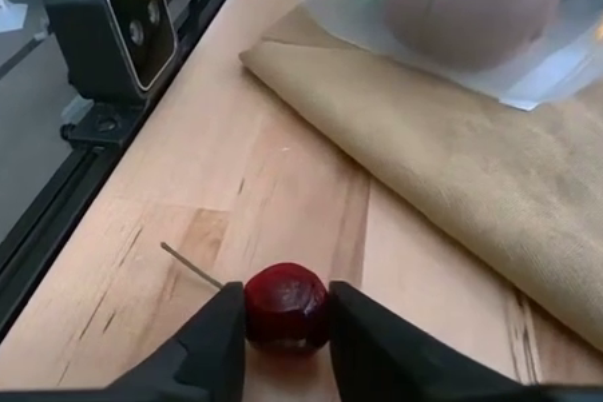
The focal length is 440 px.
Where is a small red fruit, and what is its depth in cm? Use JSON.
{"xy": [285, 291], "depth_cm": 9.8}
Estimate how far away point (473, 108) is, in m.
0.16
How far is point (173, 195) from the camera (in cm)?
15.4
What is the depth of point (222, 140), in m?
0.17
